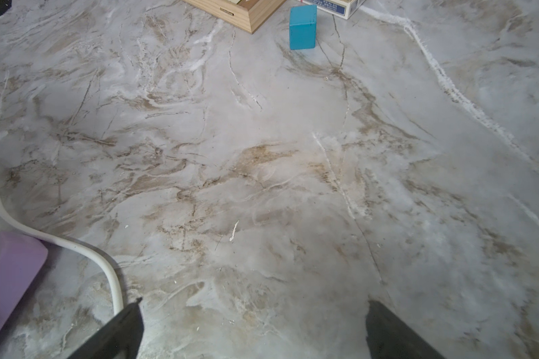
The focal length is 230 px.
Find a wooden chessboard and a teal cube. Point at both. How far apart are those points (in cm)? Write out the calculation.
Wooden chessboard: at (243, 4), depth ≈ 27.3 cm
Teal cube: at (301, 14), depth ≈ 25.0 cm
Difference in the image plane ≈ 7.1 cm
Depth difference = 27.3 - 25.0 = 2.3 cm
Straight-line distance = sqrt(difference in the image plane^2 + depth difference^2) = sqrt(7.1^2 + 2.3^2) = 7.5 cm
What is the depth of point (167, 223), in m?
0.218
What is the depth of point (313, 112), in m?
0.235
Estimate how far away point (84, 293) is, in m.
0.207
